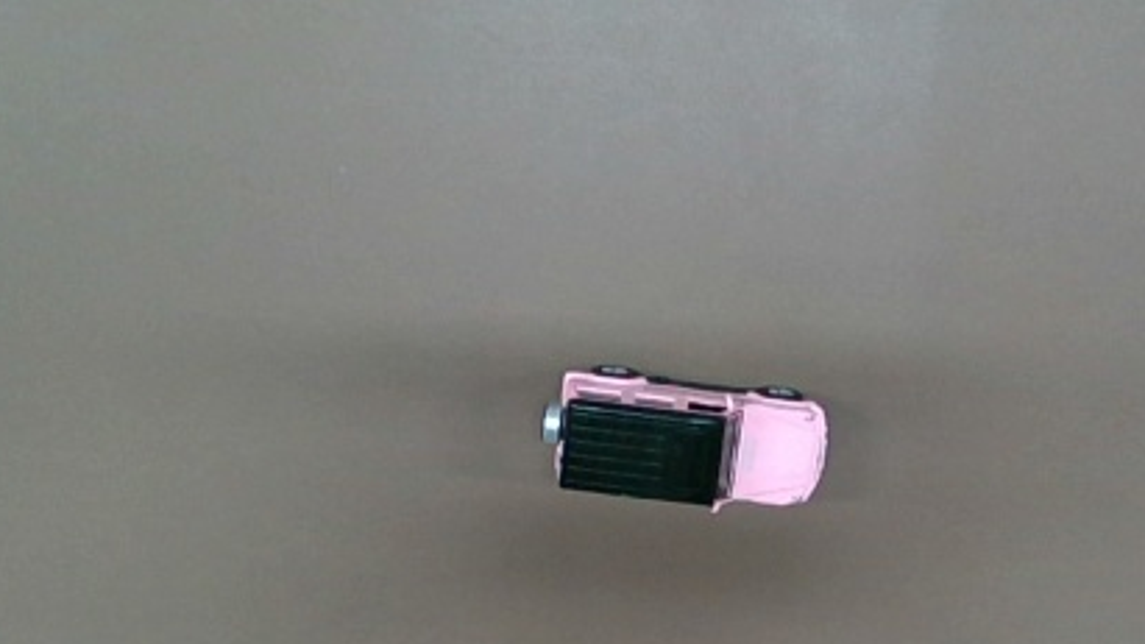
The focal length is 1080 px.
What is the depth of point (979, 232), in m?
0.509
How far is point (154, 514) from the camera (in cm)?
53.9
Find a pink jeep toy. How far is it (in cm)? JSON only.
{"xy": [631, 436], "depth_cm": 47.9}
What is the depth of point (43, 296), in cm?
51.9
